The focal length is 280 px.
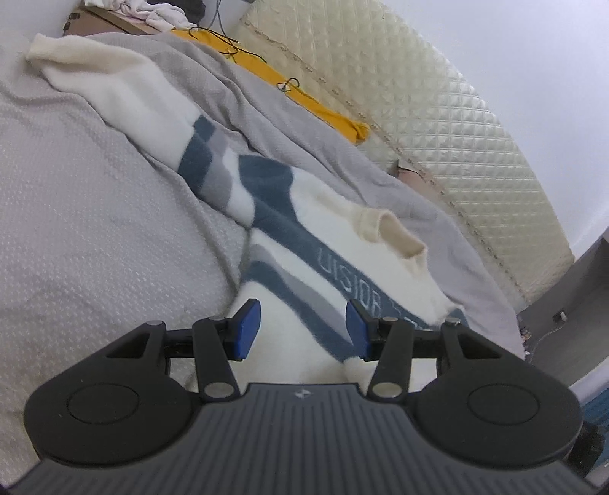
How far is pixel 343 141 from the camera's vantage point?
632mm

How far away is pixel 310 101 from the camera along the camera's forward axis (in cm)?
80.4

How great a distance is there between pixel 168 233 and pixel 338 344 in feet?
0.68

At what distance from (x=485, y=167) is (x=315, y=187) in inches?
30.45

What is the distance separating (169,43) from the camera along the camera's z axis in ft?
1.52

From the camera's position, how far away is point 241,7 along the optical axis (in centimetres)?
79.3

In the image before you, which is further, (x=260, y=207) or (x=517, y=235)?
(x=517, y=235)

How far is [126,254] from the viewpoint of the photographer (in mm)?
212

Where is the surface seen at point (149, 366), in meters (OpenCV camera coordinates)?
(-0.042, 0.034, 0.064)

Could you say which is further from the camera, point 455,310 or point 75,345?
point 455,310

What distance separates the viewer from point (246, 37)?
78.7 centimetres

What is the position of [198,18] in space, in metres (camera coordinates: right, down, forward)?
(-0.408, -0.854, 0.799)

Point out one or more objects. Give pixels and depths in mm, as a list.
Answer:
- cream sweater [381, 274]: 487 mm
- grey bedspread [76, 190]: 203 mm
- quilted cream headboard [457, 126]: 837 mm

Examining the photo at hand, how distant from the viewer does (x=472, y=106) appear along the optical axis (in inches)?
31.31

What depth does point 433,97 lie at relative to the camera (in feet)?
2.65

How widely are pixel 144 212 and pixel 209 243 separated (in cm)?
7.6

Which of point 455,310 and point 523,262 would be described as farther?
point 523,262

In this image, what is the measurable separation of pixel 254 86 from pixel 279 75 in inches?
10.86
